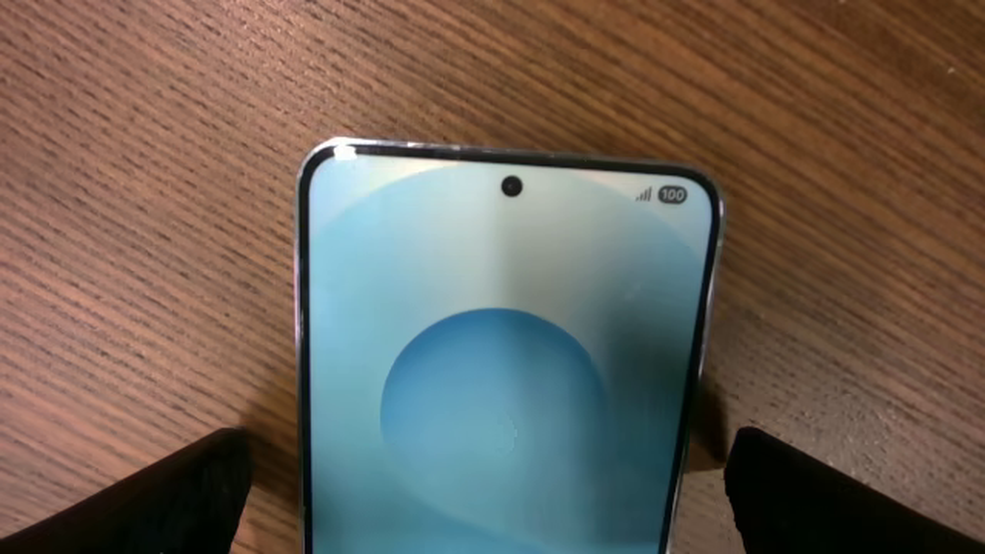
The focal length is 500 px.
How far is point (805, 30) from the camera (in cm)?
8.6
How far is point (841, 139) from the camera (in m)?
0.089
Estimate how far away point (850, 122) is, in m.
0.089
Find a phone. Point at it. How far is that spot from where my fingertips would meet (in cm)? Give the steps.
Where the fingertips would meet: pixel (489, 455), depth ≈ 9.5 cm
Phone: pixel (504, 268), depth ≈ 8.9 cm
Forward = object depth - fingertip depth = 8.9 - 9.5 = -0.6 cm
Right of the fingertips ≈ 0.3 cm
Down from the fingertips ≈ -3.6 cm
Straight-line distance = √(forward² + right² + down²) = √((-0.6)² + 0.3² + (-3.6)²) = 3.7 cm
